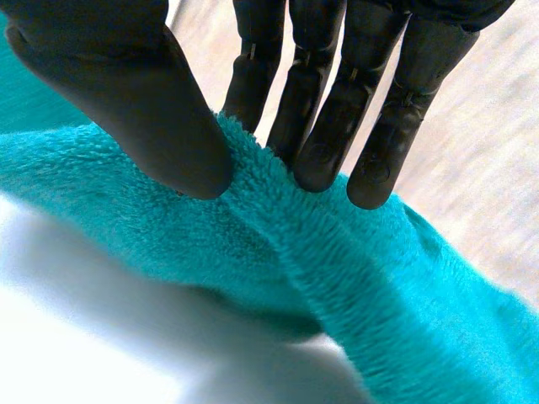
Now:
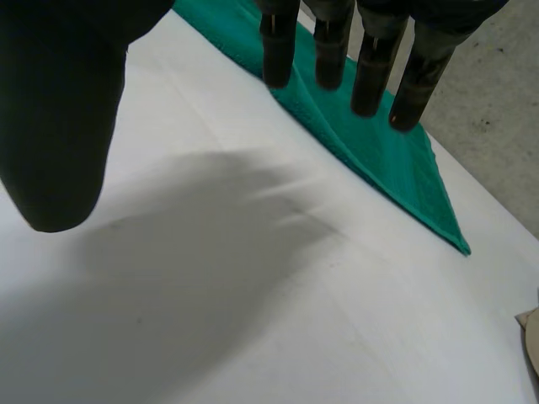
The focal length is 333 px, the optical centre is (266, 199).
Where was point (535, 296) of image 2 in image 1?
out of view
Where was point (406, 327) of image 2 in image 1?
out of view
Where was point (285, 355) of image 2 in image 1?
out of view
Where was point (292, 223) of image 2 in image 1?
out of view
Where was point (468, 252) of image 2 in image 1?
out of view
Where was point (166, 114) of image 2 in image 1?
out of view
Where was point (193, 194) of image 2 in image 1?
out of view
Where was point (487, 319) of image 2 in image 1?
out of view
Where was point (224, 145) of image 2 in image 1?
out of view
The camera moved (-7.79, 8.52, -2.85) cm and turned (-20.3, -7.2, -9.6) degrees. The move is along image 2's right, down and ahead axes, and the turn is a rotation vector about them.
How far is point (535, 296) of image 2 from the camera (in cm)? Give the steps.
Same point in image 1: out of view, so can't triangulate
Depth ≈ 35.8 cm
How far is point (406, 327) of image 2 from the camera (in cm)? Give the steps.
Same point in image 1: out of view, so can't triangulate
Depth ≈ 20.3 cm
